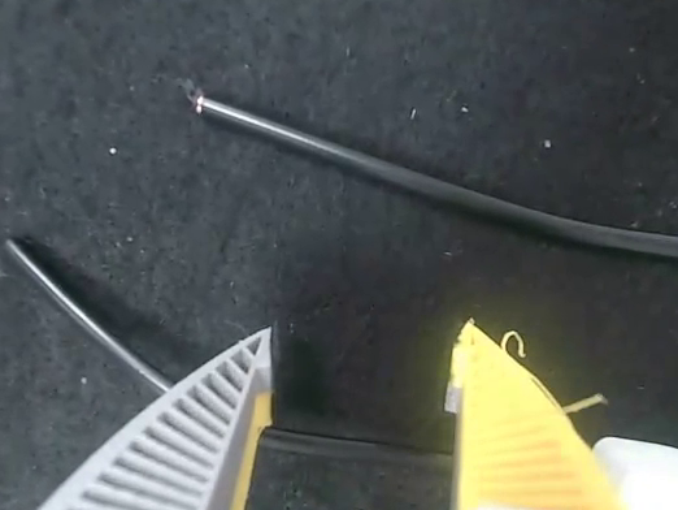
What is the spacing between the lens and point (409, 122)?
0.128 metres

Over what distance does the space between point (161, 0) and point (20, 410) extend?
0.309ft

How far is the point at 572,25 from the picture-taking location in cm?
12.7

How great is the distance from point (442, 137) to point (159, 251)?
0.066m

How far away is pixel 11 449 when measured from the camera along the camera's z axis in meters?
0.133

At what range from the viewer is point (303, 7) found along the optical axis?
12.5 cm

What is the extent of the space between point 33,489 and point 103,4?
4.23 inches

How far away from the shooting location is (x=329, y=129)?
128 millimetres

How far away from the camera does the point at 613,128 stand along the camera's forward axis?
129 millimetres

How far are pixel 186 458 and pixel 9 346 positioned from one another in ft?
0.212

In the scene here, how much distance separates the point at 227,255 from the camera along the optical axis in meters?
0.130

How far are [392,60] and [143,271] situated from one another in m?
0.070

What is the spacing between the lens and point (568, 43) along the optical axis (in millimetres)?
127

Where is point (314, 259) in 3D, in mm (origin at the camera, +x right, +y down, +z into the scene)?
(-5, 1, 130)

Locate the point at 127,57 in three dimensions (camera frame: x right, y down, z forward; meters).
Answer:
(-0.044, -0.041, 0.125)

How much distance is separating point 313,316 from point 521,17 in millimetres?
78

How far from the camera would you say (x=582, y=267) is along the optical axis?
132mm

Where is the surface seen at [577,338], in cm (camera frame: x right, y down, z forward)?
(5.4, 1.9, 13.4)
